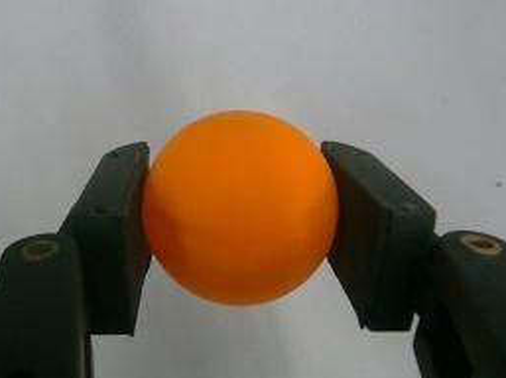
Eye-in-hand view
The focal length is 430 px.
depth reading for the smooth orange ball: 3.5 inches
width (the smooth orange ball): 1.7 inches
